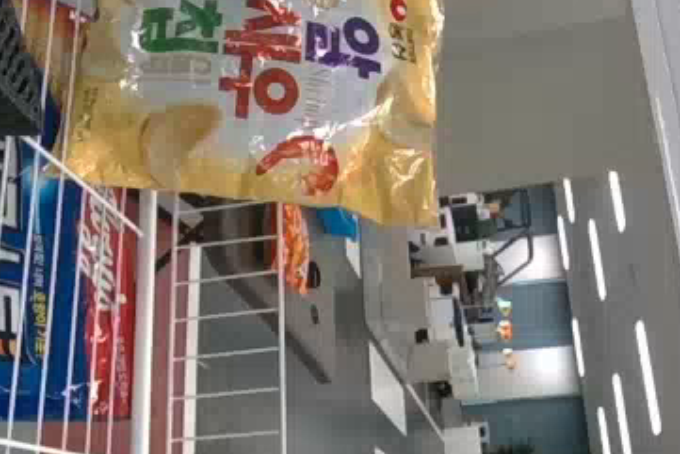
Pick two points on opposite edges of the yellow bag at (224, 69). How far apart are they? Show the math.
Actual span ≈ 22.2 cm
Edges: (85, 50), (433, 99)
Span in pixels = √((433 - 85)² + (99 - 50)²) = 351 px
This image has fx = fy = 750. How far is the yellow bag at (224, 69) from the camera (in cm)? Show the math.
Distance = focal length · actual span / span in pixels = 750 · 22.2 / 351 = 47.4 cm
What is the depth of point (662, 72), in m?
0.461
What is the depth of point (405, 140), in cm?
48.6
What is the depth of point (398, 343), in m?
6.932
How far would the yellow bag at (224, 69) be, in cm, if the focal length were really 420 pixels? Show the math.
Distance = focal length · actual span / span in pixels = 420 · 22.2 / 351 = 26.6 cm
